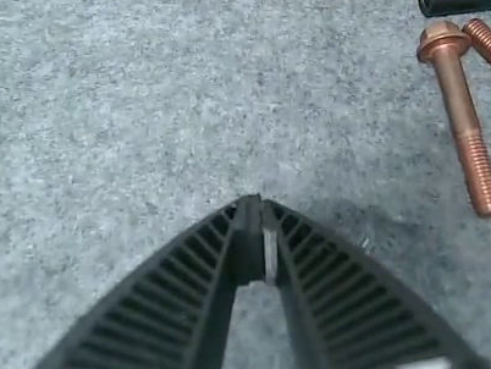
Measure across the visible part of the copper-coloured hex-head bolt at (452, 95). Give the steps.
Physical size: about 7.4 cm
Opposite edges: (438, 22), (477, 214)
Apparent size = sqrt((477 - 438)^2 + (214 - 22)^2) = 196 px
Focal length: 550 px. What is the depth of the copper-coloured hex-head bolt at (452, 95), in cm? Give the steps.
Depth = focal length * physical size / apparent size = 550 * 7.4 / 196 = 20.8 cm
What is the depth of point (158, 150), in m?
0.201
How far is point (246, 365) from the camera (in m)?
0.166
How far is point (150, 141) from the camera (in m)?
0.203
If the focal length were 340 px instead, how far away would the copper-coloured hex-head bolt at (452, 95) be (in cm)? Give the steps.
Depth = focal length * physical size / apparent size = 340 * 7.4 / 196 = 12.8 cm
